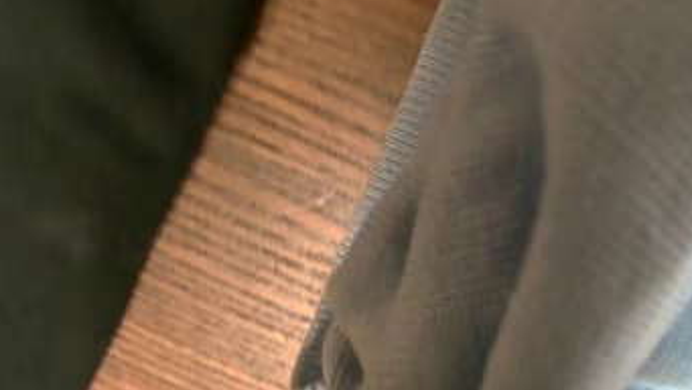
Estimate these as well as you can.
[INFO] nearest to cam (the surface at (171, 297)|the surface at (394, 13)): the surface at (394, 13)
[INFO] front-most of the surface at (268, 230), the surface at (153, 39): the surface at (153, 39)
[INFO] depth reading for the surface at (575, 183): 7 cm
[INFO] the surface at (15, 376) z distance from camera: 15 cm
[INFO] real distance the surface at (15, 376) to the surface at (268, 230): 6 cm
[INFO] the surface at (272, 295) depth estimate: 13 cm
